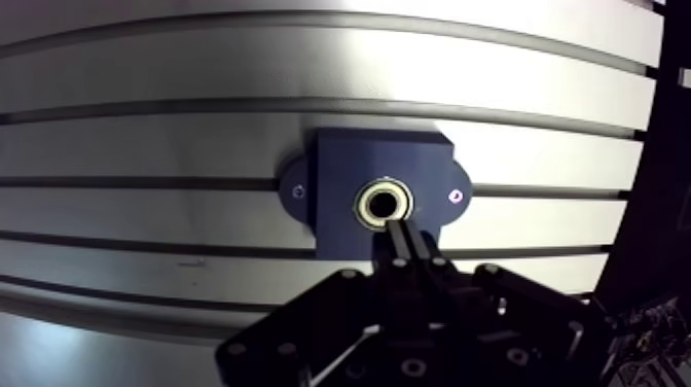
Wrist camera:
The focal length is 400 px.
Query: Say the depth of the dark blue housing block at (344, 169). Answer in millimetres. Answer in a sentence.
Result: I'd say 212 millimeters.
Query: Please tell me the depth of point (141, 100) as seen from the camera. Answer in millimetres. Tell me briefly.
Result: Estimated at 214 millimeters.
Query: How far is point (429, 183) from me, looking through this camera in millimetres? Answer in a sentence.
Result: The depth is 217 millimeters.
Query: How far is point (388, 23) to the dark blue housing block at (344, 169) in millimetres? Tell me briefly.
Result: approx 87 millimeters
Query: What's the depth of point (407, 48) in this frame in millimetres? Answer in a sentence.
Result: That's 207 millimeters.
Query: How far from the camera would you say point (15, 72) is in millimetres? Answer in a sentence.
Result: I'd say 199 millimeters.
